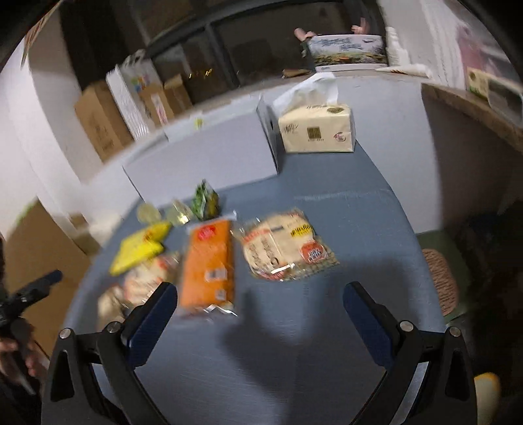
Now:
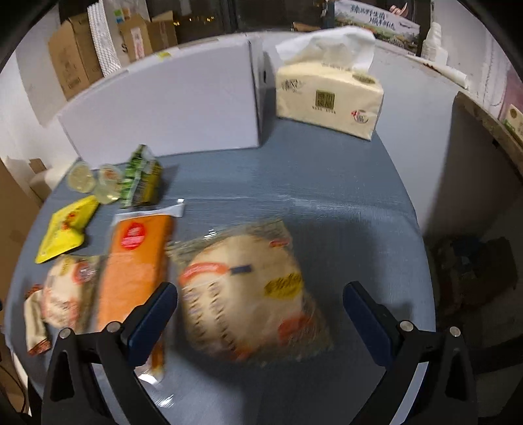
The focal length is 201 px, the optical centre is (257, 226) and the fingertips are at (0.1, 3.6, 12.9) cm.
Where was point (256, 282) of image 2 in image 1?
[286, 232]
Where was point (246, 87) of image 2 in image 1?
[260, 136]
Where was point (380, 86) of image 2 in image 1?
[347, 111]
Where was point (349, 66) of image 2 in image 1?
[324, 103]
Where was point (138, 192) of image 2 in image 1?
[206, 209]
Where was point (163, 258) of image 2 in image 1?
[229, 240]
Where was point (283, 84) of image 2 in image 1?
[284, 129]
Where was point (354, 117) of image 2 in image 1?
[336, 138]
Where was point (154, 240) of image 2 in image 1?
[222, 232]
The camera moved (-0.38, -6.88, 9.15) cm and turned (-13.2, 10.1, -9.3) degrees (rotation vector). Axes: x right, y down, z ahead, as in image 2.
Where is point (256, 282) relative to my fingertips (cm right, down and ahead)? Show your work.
Match in image 1: (286, 232)
Lens distortion: small
With the camera's turn undone = (286, 232) rotated by (13.2, -10.1, 9.3) degrees = (253, 187)
Disparity in y = 187 - 282 = -95 px
Pixels from centre = 187 - 226 = -39 px
Depth = (focal length * move down - pixels from centre * move ahead) / disparity = (201 * (-6.88) - (-39) * 9.15) / (-95) = (-1382.88 - (-356.85)) / (-95) = -1026.03 / (-95) = 10.8 cm
Right of the camera = (x - centre x) * depth / focal length = (256 - 257) * 10.8 / 201 = -0.1 cm
Down from the camera = (y - centre y) * depth / focal length = (282 - 226) * 10.8 / 201 = 3.0 cm
Offset = (right, down, depth) - fingertips = (-0.1, 3.0, 10.8) - (0.1, 3.6, 12.9) = (-0.2, -0.6, -2.1) cm
If I closed now, would that point be between the fingertips? maybe
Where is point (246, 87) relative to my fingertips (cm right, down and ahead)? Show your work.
Match in image 1: (260, 136)
Lens distortion: too large to triangulate
Depth by eye: about 15.0 cm
Right of the camera: about -1.0 cm
Down from the camera: about -12.6 cm
Offset = (right, down, depth) - fingertips = (-1.0, -12.6, 15.0) - (0.1, 3.6, 12.9) = (-1.1, -16.2, 2.1) cm
If I closed now, would that point be between the fingertips? no
